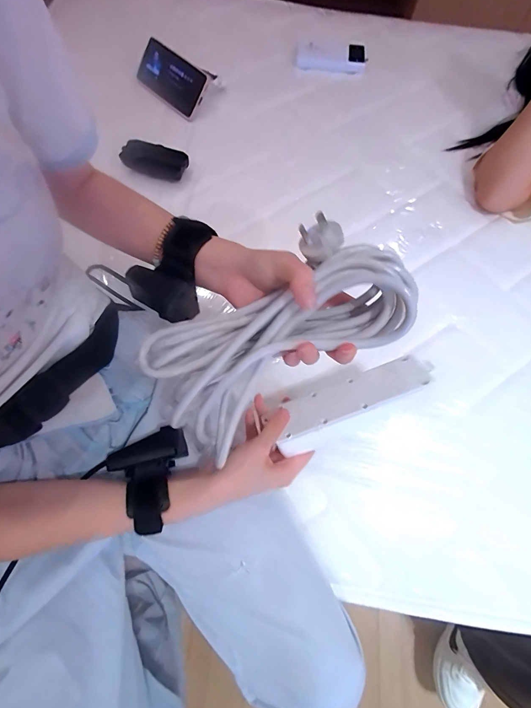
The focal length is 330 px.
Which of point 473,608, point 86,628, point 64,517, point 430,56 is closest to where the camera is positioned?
point 64,517

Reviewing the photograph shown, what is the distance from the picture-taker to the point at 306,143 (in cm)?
63.3

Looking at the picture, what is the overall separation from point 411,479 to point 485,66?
884 mm

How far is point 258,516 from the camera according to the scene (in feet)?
1.183

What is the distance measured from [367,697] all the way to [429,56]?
4.774 feet

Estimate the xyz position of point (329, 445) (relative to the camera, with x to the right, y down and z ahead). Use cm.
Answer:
(8.2, 11.7, 42.4)

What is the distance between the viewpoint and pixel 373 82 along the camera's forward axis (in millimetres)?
696

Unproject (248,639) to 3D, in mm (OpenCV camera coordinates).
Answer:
(-17, 281, 329)

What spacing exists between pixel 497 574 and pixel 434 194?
0.572m

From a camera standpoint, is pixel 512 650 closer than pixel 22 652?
No

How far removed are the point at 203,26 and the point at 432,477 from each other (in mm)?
1036

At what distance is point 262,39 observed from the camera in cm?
71.8

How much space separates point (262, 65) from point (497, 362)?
2.404 ft

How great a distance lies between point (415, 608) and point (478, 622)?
0.071 meters

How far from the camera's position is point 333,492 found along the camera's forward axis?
1.370ft

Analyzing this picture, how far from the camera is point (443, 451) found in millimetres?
434

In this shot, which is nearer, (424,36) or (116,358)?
(116,358)

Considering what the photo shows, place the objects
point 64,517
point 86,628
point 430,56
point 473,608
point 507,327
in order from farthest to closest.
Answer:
1. point 430,56
2. point 507,327
3. point 473,608
4. point 86,628
5. point 64,517

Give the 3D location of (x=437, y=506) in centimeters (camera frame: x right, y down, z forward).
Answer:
(21.7, 19.2, 42.0)

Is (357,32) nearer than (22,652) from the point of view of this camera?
No

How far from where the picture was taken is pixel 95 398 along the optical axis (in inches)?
12.64

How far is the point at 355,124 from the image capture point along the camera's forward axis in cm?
64.8

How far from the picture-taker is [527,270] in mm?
524
